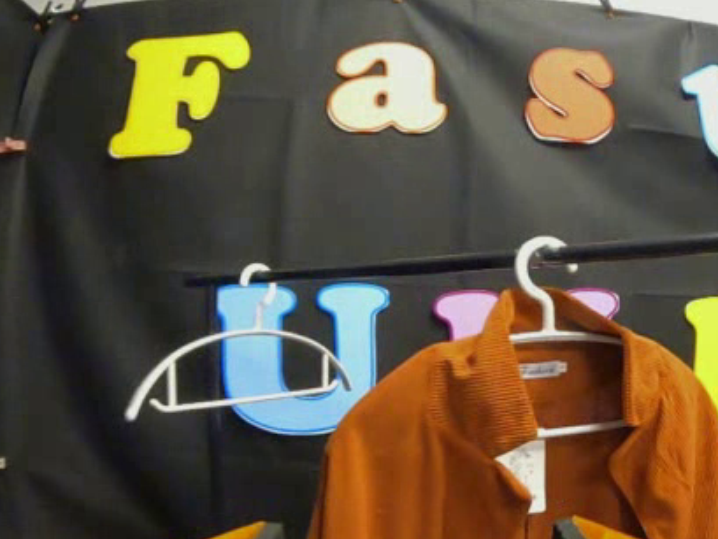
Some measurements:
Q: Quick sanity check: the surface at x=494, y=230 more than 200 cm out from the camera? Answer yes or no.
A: No
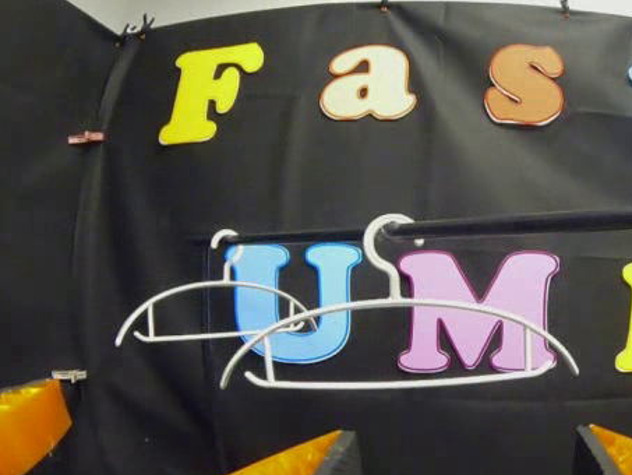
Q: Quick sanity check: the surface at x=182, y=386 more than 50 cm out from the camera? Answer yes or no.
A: Yes
